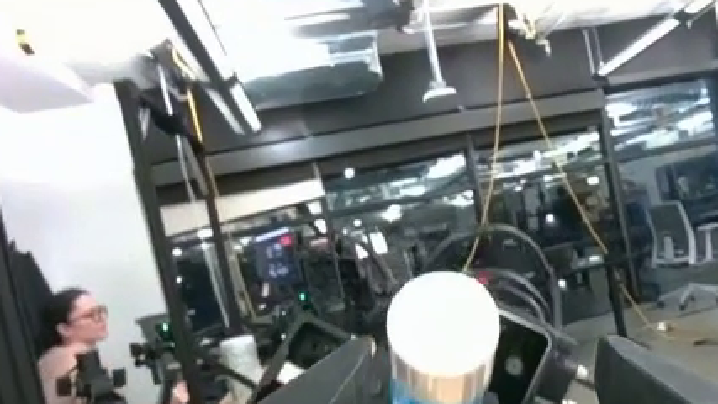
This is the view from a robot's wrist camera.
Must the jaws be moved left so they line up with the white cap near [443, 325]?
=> Yes
